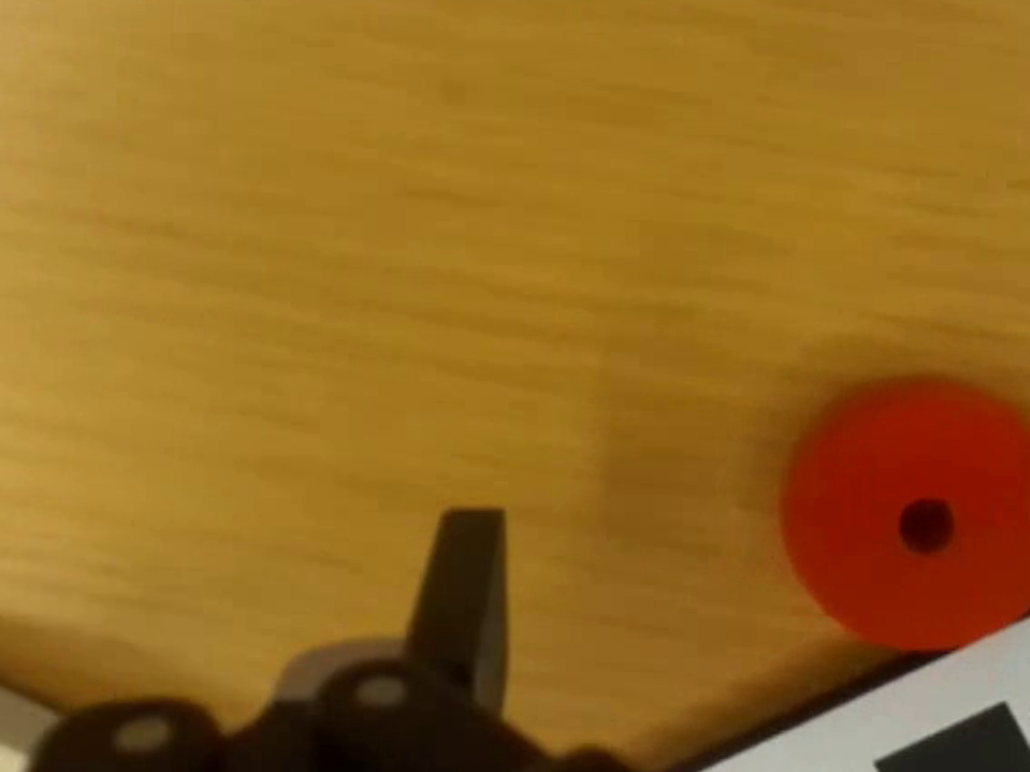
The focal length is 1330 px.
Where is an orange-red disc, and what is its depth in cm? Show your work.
Location: (918, 471)
Opposite edges: (823, 412), (1022, 611)
Size in the image = sqrt((1022 - 823)^2 + (611 - 412)^2) = 281 px
True size ≈ 3.7 cm
Depth = focal length * true size / size in the image = 1330 * 3.7 / 281 = 17.5 cm
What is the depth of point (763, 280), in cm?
17.5
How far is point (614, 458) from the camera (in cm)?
18.1
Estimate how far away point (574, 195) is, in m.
0.17
